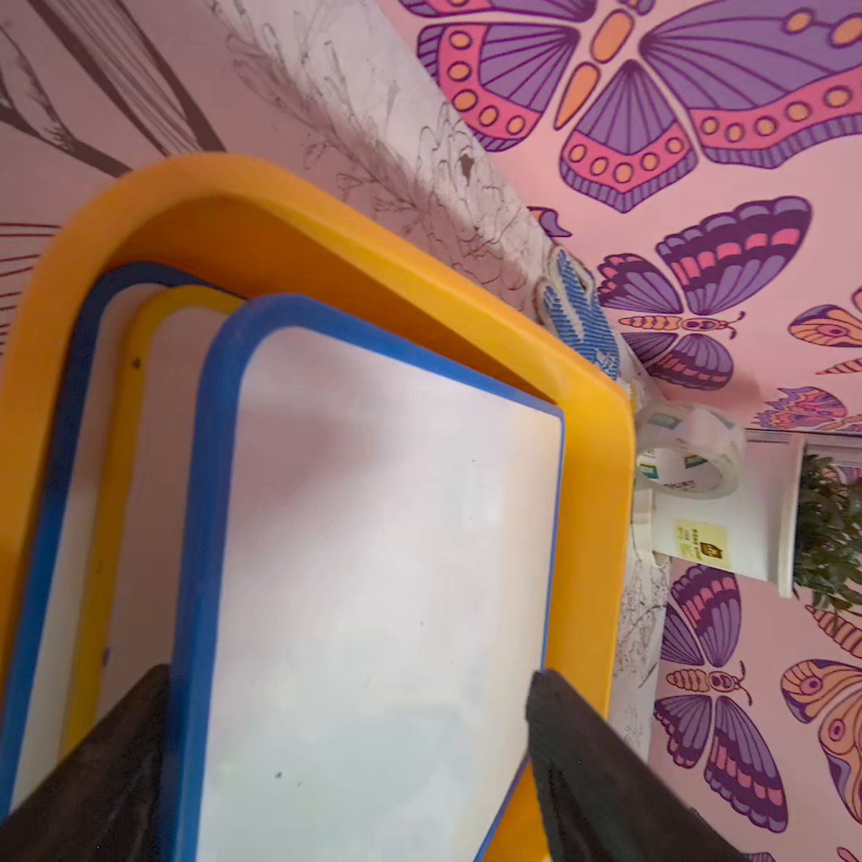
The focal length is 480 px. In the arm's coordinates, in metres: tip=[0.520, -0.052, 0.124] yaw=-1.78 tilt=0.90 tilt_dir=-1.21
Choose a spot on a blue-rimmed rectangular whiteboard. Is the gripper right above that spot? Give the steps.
Blue-rimmed rectangular whiteboard: pixel (365, 597)
Spot straight below the gripper: (295, 659)
Offset right in the picture ≈ 0.025 m
Offset up in the picture ≈ 0.005 m
Picture right, in the arm's axes = (cos(yaw), sin(yaw)) = (cos(-1.78), sin(-1.78)) = (-0.208, -0.978)
Picture up, in the arm's axes = (-sin(yaw), cos(yaw)) = (0.978, -0.208)
Move = offset right × picture right + offset up × picture up = 0.025 × (-0.208, -0.978) + 0.005 × (0.978, -0.208) = (0.000, -0.025) m
Target = tip + move = (0.520, -0.052) + (0.000, -0.025) = (0.520, -0.077) m
Distance to move = √(0.000² + (-0.025)²) = 0.025 m
Lined up (within 0.02 m)? 0.025 ≥ 0.02, so no
